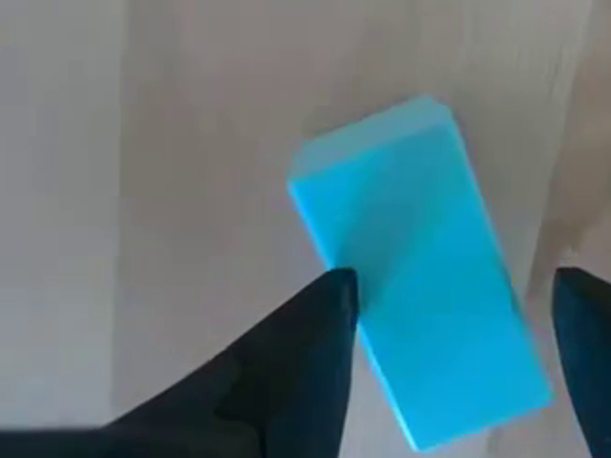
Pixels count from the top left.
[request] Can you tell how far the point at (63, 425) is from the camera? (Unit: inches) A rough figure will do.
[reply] ~6 inches.
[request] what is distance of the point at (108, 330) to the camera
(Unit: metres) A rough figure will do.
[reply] ~0.14 metres.
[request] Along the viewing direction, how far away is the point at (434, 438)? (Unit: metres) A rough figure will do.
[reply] ~0.12 metres.
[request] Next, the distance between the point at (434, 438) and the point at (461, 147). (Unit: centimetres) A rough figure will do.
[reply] ~6 centimetres.
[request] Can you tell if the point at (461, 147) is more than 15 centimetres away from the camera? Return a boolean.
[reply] False
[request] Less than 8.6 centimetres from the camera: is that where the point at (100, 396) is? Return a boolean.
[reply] False
